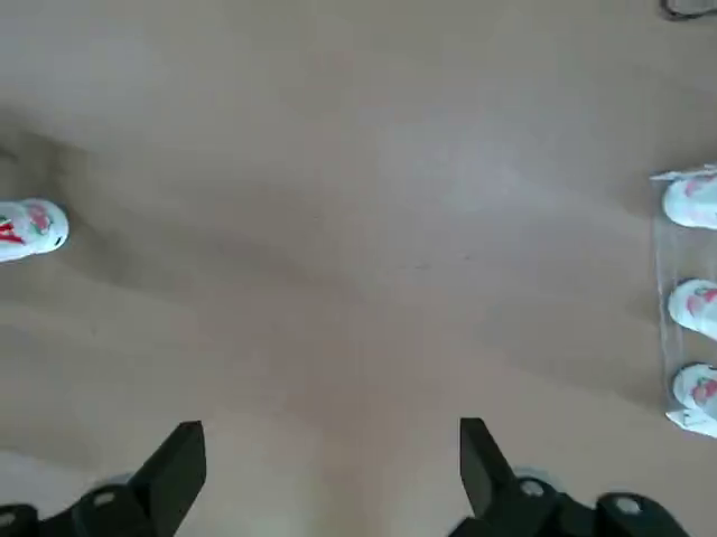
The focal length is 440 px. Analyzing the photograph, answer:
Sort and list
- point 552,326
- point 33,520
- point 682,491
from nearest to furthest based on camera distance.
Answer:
point 33,520 → point 552,326 → point 682,491

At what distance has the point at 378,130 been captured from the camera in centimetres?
53.3

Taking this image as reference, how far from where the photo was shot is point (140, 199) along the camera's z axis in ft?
1.802

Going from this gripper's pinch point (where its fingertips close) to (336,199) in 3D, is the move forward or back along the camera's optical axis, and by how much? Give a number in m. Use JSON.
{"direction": "forward", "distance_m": 0.395}

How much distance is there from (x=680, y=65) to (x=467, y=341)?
42.5 centimetres

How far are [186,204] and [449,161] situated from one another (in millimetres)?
337

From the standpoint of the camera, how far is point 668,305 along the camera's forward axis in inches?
22.48

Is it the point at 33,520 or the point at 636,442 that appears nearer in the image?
the point at 33,520

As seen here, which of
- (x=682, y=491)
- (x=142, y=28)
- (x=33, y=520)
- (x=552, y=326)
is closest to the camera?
(x=33, y=520)

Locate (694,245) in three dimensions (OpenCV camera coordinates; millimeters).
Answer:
(434, -32, 559)

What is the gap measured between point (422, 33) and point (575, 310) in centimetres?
40.5

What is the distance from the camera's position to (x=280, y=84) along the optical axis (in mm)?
521

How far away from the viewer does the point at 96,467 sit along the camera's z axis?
630 millimetres

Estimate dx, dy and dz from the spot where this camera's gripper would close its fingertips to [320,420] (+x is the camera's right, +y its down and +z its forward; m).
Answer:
(-0.047, 0.158, 0.460)

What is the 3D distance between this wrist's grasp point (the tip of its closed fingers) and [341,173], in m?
0.426

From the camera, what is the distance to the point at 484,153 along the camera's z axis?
0.539 metres

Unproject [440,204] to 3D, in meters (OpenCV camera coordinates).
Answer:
(0.103, -0.084, 0.552)

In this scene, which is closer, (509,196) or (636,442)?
(509,196)

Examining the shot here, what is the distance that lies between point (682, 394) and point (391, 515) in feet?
1.450

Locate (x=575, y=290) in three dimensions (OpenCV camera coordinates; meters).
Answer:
(0.287, 0.027, 0.576)

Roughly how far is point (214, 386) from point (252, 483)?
0.163 metres

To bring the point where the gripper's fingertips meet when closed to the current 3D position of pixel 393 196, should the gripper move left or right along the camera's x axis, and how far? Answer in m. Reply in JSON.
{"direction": "right", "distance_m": 0.051}

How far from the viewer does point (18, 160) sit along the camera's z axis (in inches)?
21.22

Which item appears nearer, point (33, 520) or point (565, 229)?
point (33, 520)

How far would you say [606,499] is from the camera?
92mm

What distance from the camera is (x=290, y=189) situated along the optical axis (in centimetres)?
54.7

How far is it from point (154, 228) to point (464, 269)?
406 mm
